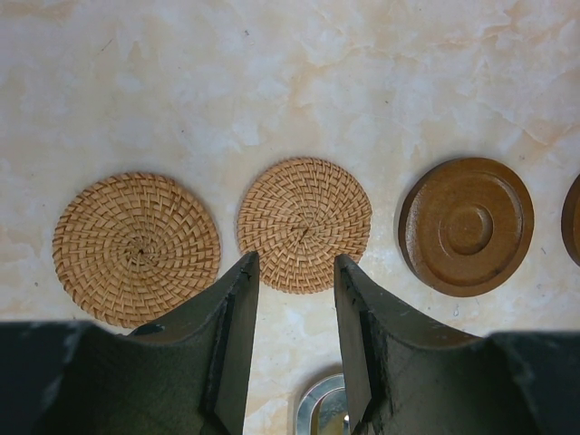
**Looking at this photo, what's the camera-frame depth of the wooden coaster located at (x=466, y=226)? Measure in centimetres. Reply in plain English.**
The camera sees the wooden coaster located at (x=466, y=226) at a depth of 27.5 centimetres.

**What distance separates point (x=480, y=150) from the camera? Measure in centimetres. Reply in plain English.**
Looking through the camera, point (x=480, y=150) is about 27.4 centimetres away.

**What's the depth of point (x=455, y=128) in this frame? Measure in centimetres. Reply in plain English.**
The camera sees point (x=455, y=128) at a depth of 26.8 centimetres.

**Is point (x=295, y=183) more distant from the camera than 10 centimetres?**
Yes.

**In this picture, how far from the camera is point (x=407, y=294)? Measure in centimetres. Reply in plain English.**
Along the camera's viewing axis, point (x=407, y=294) is 28.2 centimetres out.

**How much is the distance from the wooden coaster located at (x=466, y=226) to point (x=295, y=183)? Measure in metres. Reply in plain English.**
The distance separating the wooden coaster located at (x=466, y=226) and point (x=295, y=183) is roughly 0.139 metres.

